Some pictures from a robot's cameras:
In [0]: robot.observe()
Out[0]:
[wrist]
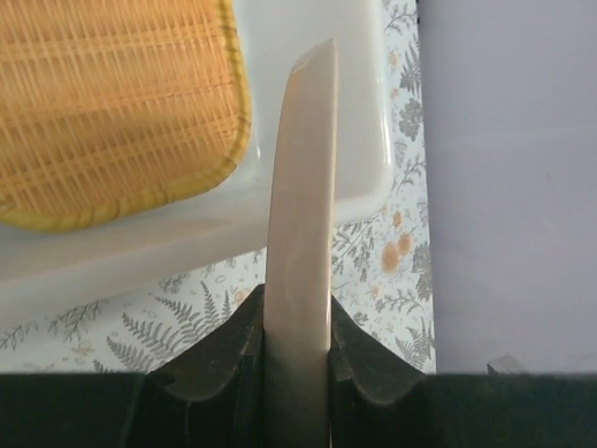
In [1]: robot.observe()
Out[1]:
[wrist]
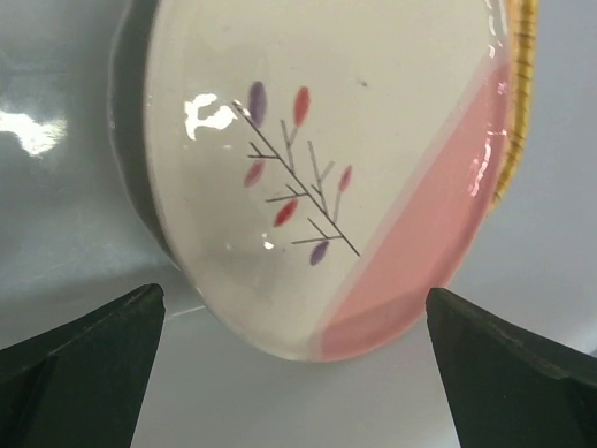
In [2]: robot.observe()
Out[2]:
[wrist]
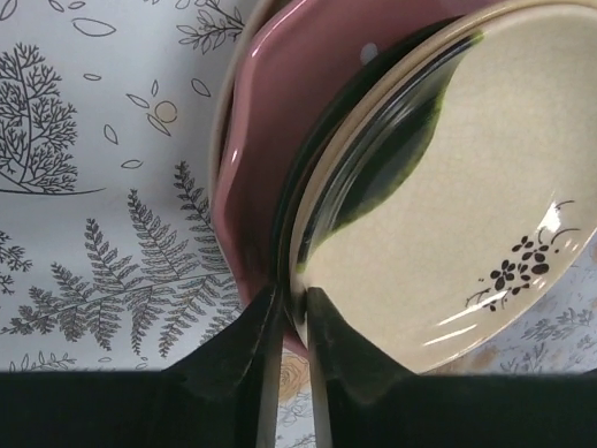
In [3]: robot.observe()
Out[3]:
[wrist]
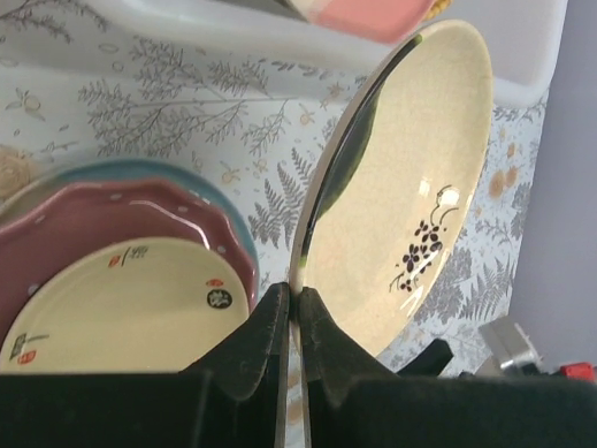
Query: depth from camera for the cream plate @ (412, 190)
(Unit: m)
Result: Approximately 0.220 meters.
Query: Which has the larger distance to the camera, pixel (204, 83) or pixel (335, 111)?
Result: Pixel (335, 111).
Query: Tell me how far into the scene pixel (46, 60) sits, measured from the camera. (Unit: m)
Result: Approximately 0.259 meters.
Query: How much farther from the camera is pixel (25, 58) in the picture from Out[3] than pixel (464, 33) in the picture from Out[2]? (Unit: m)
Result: 0.137 meters.
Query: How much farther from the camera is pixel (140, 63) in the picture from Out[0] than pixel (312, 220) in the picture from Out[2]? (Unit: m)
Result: 0.142 meters.
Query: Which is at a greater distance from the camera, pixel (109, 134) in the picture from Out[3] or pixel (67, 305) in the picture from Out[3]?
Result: Pixel (109, 134) in the picture from Out[3].
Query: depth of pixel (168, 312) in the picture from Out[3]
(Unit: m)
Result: Approximately 0.286 meters.
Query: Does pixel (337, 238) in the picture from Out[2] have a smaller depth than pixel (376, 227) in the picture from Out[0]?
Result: Yes.
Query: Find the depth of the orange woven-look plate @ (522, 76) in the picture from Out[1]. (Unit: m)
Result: Approximately 0.265 meters.
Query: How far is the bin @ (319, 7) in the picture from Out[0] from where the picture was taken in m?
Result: Approximately 0.358 meters.
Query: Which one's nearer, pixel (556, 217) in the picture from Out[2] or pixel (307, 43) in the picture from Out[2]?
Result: Pixel (307, 43) in the picture from Out[2].
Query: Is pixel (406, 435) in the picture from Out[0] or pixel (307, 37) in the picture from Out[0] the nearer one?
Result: Pixel (406, 435) in the picture from Out[0].
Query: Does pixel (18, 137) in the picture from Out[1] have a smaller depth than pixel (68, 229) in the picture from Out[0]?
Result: Yes.
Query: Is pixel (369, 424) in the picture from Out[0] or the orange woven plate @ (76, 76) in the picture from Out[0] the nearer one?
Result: Pixel (369, 424) in the picture from Out[0].
